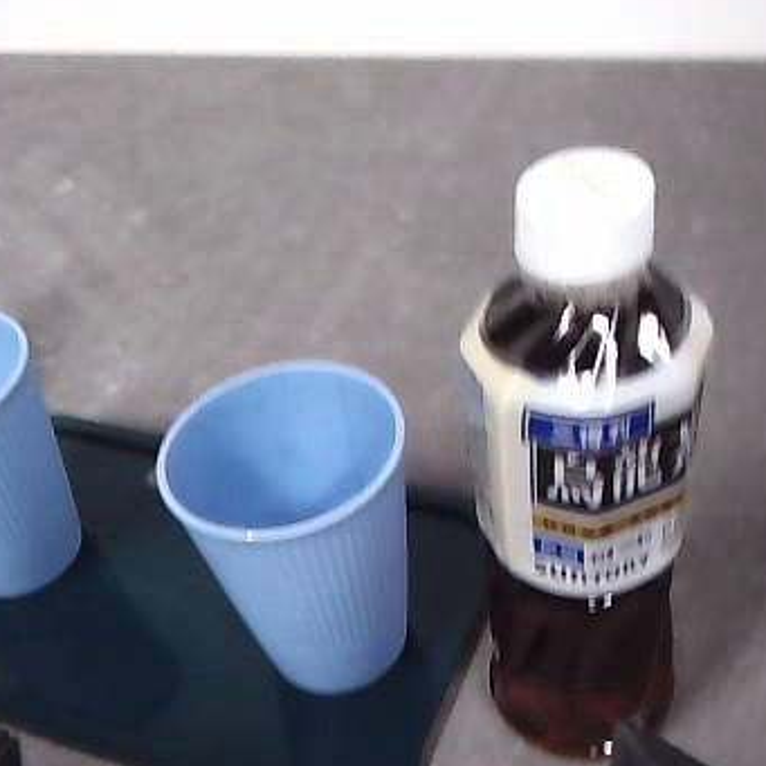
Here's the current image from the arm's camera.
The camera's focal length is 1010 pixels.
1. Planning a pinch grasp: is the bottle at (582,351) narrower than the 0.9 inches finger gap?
no
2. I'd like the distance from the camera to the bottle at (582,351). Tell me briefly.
Roughly 9.3 inches.
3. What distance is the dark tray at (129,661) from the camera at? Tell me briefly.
It's about 16.2 inches away.
